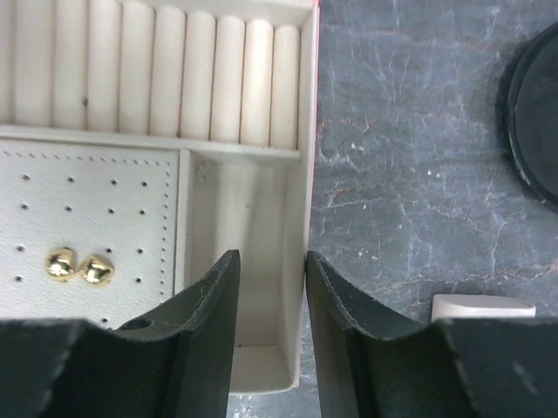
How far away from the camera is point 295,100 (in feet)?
0.51

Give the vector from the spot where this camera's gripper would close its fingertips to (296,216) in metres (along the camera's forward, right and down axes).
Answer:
(0.011, 0.011, -0.018)

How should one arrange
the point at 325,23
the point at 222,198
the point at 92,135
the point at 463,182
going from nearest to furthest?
the point at 92,135, the point at 222,198, the point at 325,23, the point at 463,182

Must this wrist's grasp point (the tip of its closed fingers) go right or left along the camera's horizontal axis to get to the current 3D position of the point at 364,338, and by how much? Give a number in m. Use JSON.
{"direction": "right", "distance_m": 0.016}

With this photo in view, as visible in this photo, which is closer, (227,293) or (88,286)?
(227,293)

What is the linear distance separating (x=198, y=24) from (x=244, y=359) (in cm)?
15.8

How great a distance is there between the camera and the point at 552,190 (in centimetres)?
24.9

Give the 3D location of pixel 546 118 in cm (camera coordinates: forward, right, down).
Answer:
(25.3, 20.2, -6.8)

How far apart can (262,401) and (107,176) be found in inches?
7.10

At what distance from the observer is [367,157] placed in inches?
9.36

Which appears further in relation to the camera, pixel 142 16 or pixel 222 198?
pixel 222 198

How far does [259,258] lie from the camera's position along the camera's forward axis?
179mm

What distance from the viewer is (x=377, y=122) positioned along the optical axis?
0.24 m

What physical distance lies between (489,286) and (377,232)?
3.97 inches

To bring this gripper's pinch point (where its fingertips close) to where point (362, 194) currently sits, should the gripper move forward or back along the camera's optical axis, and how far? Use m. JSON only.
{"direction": "forward", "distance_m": 0.089}

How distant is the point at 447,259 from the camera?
250 millimetres

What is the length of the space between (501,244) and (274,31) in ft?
0.75

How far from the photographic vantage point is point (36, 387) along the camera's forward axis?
3.0cm

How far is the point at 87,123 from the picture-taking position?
0.14m

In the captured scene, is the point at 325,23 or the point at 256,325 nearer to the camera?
the point at 256,325

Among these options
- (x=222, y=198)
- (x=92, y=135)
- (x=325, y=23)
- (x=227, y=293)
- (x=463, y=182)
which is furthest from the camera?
(x=463, y=182)

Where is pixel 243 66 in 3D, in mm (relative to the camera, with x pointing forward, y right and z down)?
(153, -15, -65)

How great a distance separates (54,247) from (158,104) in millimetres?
73

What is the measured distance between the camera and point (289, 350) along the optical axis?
159 millimetres

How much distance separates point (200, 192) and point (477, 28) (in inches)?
9.37

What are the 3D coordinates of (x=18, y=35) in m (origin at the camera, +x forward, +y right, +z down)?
(0.136, -0.104, -0.070)

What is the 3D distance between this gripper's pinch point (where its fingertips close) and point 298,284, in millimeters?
17
